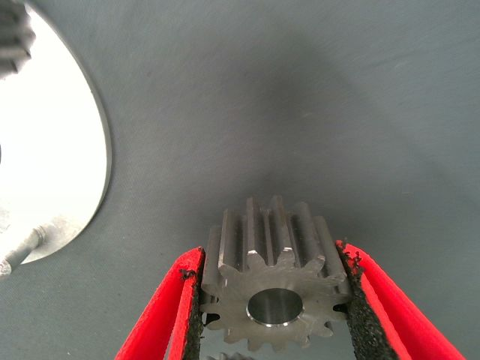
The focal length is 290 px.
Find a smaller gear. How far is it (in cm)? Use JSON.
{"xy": [274, 292], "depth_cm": 8.3}
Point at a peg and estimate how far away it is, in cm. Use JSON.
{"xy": [23, 247], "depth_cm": 13.3}
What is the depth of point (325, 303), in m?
0.079
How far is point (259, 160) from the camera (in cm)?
14.6
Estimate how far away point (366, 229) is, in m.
0.169
